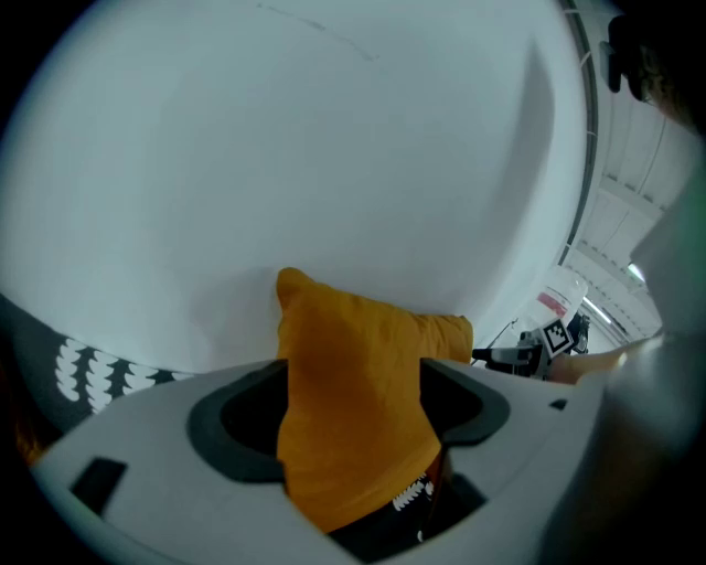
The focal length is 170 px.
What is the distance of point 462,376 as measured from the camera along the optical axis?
0.062 metres

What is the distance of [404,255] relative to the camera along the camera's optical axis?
0.583ft

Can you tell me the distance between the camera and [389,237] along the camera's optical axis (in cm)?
15.7

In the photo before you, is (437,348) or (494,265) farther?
(494,265)

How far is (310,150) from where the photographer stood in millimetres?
93

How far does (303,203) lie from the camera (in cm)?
11.1

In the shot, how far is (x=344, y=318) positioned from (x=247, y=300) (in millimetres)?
89

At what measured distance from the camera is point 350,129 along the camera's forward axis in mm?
93

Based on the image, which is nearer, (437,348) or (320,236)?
(320,236)

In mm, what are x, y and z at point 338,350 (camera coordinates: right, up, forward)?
(-12, -52, 120)

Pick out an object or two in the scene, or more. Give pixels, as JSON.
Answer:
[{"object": "pillow", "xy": [353, 420]}]

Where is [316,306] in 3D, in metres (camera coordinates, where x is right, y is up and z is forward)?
(-0.028, -0.018, 0.124)

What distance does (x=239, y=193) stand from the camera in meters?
0.090

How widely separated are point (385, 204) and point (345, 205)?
3.7 centimetres

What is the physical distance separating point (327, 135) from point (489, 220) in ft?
0.862

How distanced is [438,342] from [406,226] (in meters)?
0.151

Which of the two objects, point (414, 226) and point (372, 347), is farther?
point (414, 226)

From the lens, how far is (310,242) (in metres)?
0.129
